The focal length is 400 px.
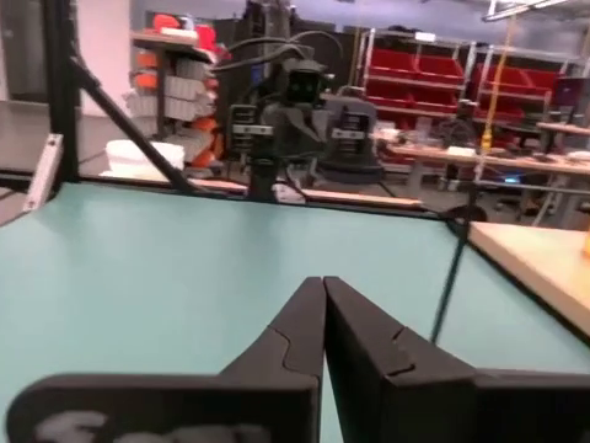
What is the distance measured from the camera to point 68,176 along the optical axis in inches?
28.32

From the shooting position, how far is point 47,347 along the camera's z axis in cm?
32.9

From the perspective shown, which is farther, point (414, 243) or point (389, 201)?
point (389, 201)

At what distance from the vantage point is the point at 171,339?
0.361 m

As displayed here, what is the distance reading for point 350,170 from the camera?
10.815ft

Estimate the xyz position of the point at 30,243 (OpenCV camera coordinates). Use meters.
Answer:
(-0.343, 0.028, 0.498)

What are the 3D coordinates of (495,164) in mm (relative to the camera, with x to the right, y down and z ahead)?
(1227, -349, 2459)

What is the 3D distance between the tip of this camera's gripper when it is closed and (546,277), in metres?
0.182

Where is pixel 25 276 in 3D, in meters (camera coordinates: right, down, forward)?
(-0.300, 0.061, 0.427)

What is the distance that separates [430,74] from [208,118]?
234.2cm

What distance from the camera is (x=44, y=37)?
2.068 ft

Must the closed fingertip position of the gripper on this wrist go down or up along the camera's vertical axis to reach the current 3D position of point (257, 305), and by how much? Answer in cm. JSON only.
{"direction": "down", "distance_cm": 7.3}

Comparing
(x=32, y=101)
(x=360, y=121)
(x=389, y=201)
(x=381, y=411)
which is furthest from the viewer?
(x=32, y=101)

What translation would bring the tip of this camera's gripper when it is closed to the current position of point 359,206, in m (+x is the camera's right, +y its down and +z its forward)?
(0.127, -0.051, 0.723)

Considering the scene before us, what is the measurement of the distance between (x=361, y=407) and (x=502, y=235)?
26.1 cm

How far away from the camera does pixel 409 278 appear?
542mm

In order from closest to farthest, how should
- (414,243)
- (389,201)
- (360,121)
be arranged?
(360,121) → (414,243) → (389,201)

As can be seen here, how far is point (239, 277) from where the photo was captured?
0.486 m

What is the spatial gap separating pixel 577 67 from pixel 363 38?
94.83 inches

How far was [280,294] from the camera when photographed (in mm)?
461

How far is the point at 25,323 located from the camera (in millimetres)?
354

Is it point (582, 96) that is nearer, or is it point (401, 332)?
point (401, 332)

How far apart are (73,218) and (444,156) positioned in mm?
2296

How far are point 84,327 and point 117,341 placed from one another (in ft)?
0.130

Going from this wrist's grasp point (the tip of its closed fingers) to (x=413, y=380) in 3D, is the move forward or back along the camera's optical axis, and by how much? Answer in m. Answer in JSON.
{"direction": "back", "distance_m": 0.055}

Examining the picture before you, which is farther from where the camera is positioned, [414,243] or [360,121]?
[414,243]

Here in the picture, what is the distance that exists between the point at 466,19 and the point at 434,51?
0.635 meters
